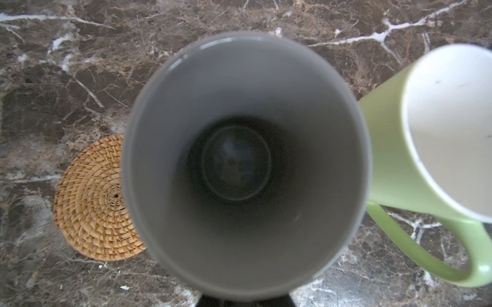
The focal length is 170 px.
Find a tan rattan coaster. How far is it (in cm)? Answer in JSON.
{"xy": [93, 221], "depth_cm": 15.6}
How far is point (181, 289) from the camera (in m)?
0.16
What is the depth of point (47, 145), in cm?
16.8
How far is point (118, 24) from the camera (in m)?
0.20
